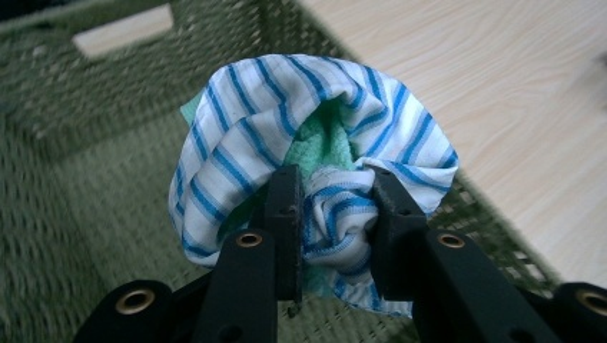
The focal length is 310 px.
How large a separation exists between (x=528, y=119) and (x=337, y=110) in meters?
0.38

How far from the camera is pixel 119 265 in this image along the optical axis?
0.27m

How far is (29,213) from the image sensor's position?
220mm

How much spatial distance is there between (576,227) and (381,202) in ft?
1.18

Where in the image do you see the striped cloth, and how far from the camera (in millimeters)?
[264,116], 100 millimeters

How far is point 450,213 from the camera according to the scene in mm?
222

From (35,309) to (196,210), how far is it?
0.507 ft

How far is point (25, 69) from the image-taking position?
0.804 ft

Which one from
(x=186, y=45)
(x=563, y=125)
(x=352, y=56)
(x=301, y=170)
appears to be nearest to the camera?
(x=301, y=170)

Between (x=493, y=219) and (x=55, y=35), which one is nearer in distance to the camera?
(x=493, y=219)

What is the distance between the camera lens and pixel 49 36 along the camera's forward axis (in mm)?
236

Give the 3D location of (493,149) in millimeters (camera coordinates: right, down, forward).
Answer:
(217, -26, 354)

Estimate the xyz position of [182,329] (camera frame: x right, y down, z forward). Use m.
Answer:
(-0.024, 0.032, 0.062)

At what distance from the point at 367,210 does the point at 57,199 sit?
0.30 metres

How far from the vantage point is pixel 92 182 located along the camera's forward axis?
294 millimetres

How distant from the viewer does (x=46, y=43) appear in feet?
0.79

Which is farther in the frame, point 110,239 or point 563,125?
point 563,125

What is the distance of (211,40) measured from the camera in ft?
1.06
